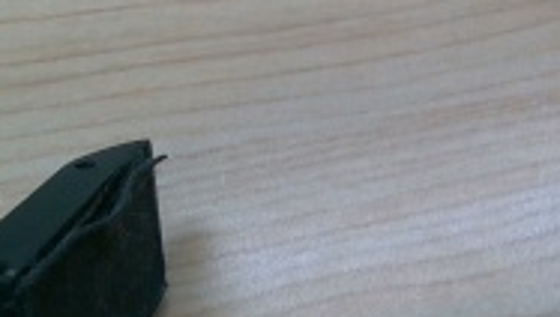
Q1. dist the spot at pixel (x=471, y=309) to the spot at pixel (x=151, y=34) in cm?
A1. 7.6

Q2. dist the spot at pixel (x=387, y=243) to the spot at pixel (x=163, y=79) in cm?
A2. 5.0

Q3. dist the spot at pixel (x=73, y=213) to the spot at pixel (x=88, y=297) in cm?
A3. 0.9

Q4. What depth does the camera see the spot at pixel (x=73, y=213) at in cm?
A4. 7.3

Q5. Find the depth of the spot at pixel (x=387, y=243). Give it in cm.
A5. 10.1

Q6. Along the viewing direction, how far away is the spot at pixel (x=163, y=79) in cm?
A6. 12.0

